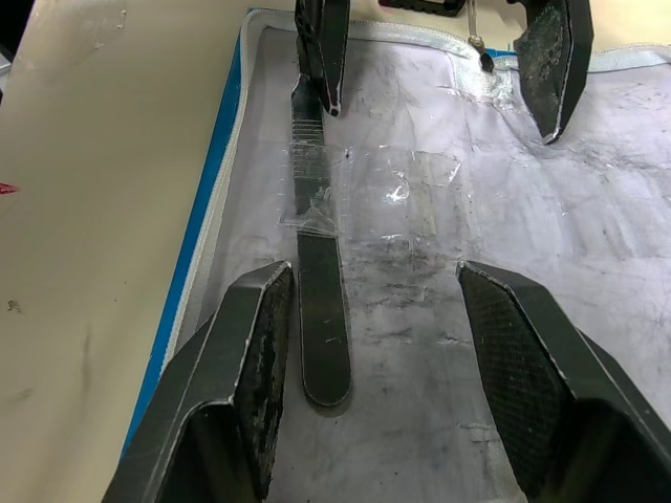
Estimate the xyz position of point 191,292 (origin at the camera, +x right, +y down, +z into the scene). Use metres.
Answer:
(-0.033, 0.010, 0.096)

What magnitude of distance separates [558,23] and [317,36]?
83mm

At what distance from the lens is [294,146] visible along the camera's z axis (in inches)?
4.88

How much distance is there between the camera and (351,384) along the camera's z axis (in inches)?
3.70

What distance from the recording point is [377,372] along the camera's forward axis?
95 mm

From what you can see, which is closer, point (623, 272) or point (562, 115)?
point (623, 272)

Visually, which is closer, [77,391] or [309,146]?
[77,391]

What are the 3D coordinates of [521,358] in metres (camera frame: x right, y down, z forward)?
(0.031, 0.018, 0.066)

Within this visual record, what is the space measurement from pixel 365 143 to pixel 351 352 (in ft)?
0.21

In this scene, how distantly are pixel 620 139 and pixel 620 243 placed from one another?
4.3cm

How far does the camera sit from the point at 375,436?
89mm

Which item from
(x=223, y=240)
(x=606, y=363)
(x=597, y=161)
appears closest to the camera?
(x=606, y=363)

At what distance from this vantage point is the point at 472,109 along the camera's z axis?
137 mm

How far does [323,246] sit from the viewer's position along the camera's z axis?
10.8 cm

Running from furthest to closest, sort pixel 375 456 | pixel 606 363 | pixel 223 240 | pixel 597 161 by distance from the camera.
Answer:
pixel 597 161 > pixel 223 240 > pixel 375 456 > pixel 606 363

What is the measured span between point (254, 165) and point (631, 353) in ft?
0.36

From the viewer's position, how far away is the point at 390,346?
98 millimetres

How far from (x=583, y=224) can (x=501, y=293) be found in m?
0.06

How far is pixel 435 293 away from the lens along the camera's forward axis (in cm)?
10.5

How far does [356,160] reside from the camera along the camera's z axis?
0.405ft

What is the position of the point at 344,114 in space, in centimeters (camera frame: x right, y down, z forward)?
(0.4, -4.3, 13.2)

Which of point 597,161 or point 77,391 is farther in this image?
point 597,161

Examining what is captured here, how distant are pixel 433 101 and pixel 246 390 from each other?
0.12m
